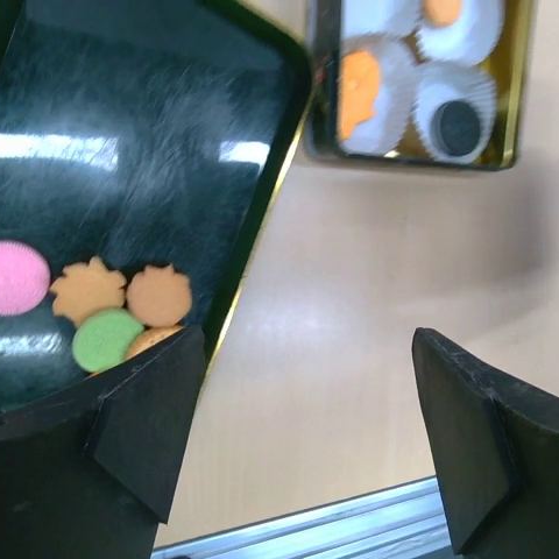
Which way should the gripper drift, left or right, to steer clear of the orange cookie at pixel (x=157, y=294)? right
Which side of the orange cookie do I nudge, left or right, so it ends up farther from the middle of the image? right
